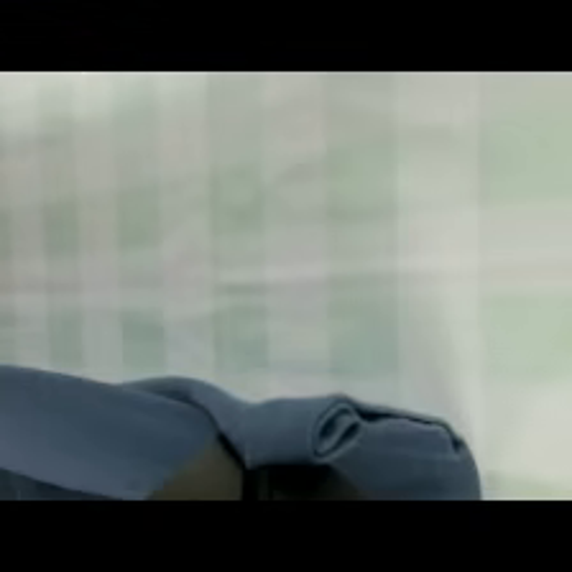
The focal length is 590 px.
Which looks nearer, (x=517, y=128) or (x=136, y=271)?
(x=517, y=128)

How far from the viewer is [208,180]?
37.3 centimetres

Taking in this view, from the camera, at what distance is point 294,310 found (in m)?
0.344

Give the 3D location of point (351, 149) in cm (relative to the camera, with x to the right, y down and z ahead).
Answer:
(5.6, -9.2, 32.1)

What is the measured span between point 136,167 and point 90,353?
141 millimetres

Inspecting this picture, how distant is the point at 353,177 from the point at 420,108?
0.047 m

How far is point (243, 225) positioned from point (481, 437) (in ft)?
0.590

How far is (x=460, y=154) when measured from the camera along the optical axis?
0.954 ft

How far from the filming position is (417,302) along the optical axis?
1.001 feet

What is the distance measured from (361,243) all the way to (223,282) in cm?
9.4

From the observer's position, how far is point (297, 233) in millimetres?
341

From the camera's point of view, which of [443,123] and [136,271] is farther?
[136,271]

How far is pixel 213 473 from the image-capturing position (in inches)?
5.67

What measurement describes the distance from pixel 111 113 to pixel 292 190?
6.27 inches

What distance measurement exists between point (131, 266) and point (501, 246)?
24.2 centimetres

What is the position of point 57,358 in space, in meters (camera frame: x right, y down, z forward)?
(-0.150, 0.032, 0.459)

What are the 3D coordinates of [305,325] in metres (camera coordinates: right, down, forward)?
(0.033, 0.005, 0.341)

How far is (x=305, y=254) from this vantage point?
339mm

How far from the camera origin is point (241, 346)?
0.366 m

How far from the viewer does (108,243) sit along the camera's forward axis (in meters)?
0.422

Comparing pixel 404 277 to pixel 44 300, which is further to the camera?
pixel 44 300
